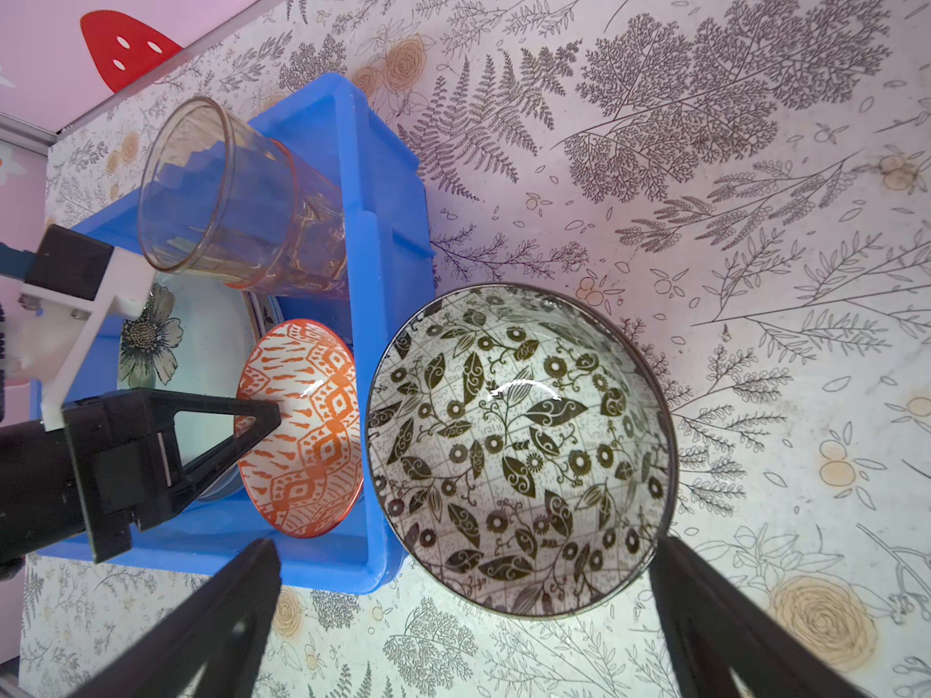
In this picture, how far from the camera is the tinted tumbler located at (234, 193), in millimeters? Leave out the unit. 181
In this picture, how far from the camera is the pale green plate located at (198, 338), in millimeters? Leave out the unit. 348
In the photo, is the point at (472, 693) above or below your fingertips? below
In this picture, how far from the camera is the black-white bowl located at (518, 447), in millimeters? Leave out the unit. 191
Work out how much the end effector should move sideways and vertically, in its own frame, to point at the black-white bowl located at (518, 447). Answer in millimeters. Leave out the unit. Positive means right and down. (27, 42)
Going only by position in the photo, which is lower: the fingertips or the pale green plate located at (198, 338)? the fingertips
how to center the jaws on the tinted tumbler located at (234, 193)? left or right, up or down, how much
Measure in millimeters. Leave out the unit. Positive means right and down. (-104, -62)
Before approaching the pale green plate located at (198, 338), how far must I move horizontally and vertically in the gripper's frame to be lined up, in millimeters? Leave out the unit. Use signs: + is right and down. (-234, 68)
